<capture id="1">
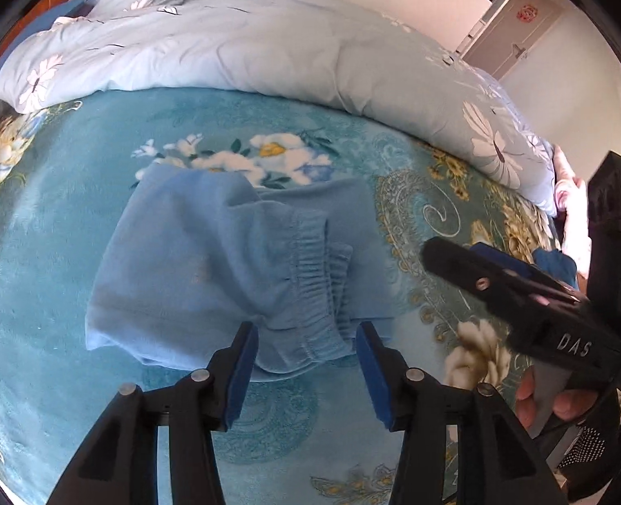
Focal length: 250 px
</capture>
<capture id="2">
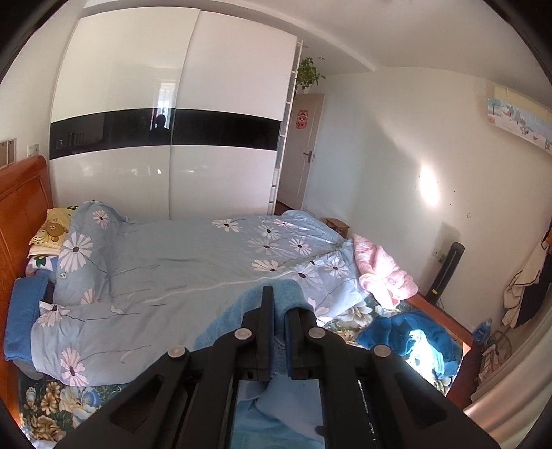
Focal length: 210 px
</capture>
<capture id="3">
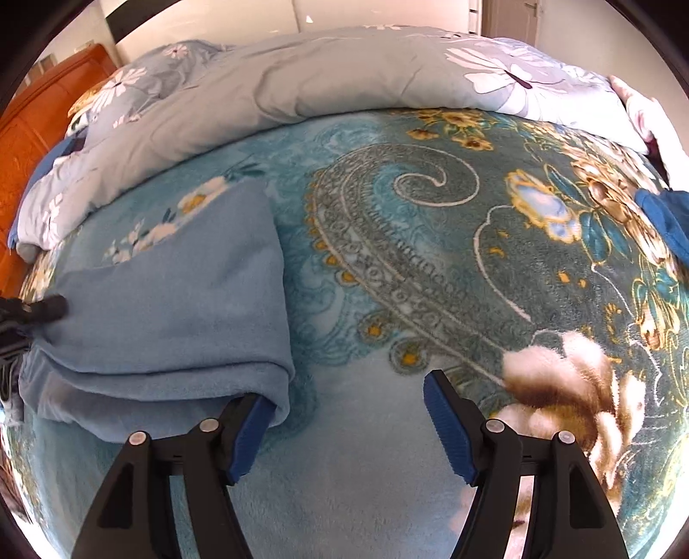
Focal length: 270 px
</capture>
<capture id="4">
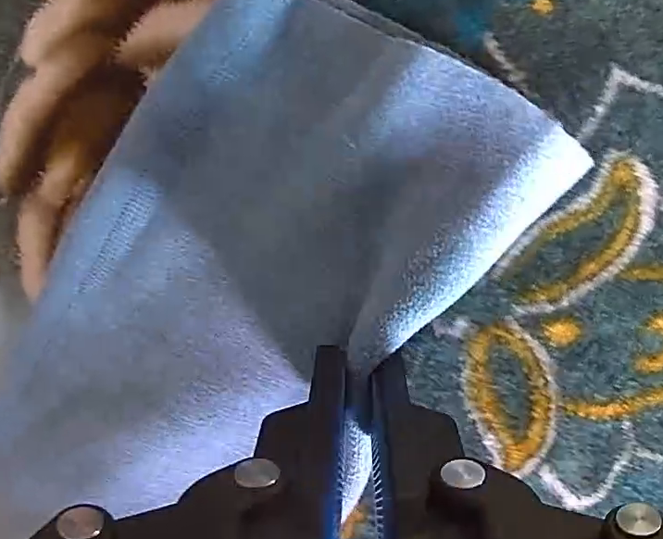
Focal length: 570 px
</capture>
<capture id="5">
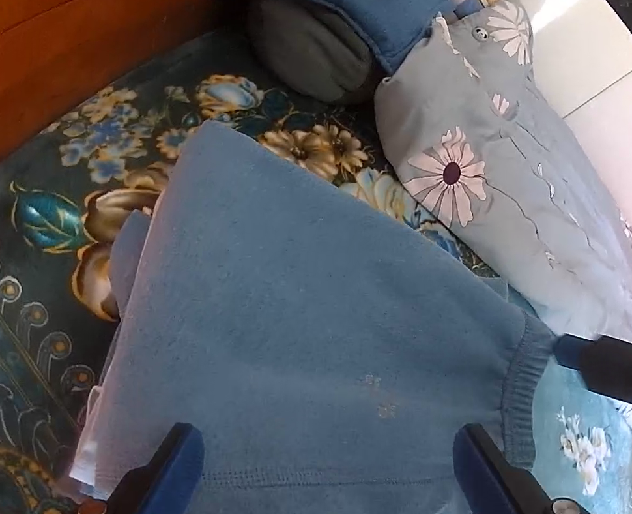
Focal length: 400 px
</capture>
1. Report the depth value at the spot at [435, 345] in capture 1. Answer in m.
0.235 m.
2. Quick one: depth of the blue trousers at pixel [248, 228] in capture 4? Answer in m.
0.135 m.
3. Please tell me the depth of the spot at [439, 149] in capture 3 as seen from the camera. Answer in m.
0.212 m.
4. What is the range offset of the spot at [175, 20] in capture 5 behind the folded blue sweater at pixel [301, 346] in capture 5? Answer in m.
0.229 m.
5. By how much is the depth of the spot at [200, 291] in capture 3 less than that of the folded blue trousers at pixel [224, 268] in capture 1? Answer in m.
0.024 m.
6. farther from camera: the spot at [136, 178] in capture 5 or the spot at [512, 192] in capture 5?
The spot at [512, 192] in capture 5.
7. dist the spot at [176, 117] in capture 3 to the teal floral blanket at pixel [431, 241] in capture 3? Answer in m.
0.398 m.
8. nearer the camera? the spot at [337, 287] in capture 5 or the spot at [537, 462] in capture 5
The spot at [337, 287] in capture 5.
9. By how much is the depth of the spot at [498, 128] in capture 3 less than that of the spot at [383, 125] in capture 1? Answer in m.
0.124 m.
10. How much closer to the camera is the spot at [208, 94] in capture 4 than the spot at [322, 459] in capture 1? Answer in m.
0.029 m.
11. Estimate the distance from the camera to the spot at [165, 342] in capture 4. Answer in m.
0.148 m.
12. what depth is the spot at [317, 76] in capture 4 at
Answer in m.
0.123 m.
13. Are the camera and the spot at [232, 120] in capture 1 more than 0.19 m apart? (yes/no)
Yes.
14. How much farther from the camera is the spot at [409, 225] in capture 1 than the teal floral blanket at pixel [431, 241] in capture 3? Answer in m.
0.120 m.
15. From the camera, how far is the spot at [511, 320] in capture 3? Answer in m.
0.135 m.
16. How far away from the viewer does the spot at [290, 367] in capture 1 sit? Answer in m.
0.151 m.
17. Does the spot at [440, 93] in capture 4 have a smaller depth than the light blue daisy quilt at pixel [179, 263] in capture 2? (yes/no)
Yes.
